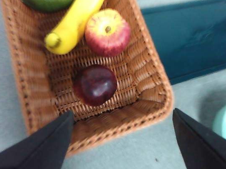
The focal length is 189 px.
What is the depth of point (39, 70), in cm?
28.0
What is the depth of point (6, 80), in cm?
29.3
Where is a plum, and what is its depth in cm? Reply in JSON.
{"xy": [94, 85], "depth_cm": 24.8}
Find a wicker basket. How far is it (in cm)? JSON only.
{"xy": [154, 73], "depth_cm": 28.8}
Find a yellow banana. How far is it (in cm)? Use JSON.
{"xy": [80, 9], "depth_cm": 29.2}
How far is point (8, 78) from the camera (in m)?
0.295
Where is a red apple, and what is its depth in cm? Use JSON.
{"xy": [107, 32], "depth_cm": 27.2}
